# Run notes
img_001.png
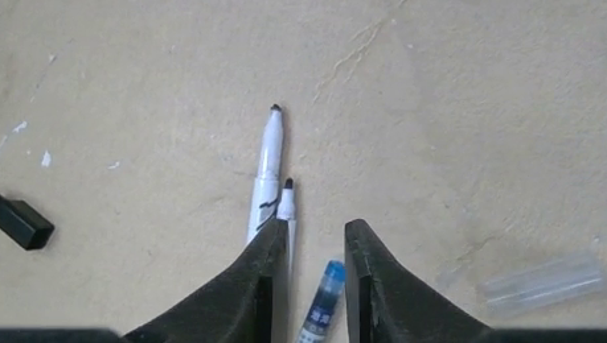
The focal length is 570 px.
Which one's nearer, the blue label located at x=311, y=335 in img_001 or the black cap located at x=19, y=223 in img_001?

blue label

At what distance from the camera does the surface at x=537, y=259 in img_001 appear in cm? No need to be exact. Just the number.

21

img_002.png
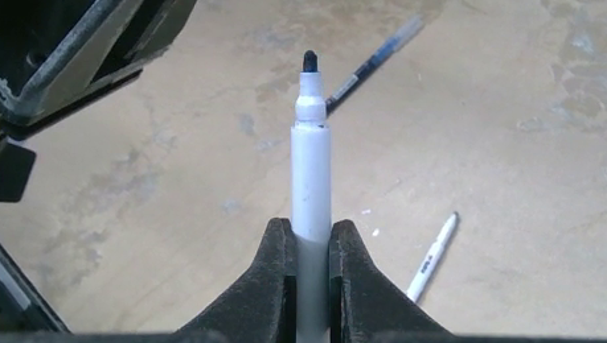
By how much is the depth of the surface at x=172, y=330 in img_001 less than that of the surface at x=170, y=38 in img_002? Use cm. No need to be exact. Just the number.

9

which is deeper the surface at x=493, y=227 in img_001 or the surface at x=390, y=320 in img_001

surface at x=493, y=227 in img_001

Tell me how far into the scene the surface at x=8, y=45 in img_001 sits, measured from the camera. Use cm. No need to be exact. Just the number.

28

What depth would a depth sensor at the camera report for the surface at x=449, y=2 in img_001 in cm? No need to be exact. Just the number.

22

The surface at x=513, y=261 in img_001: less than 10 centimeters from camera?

No

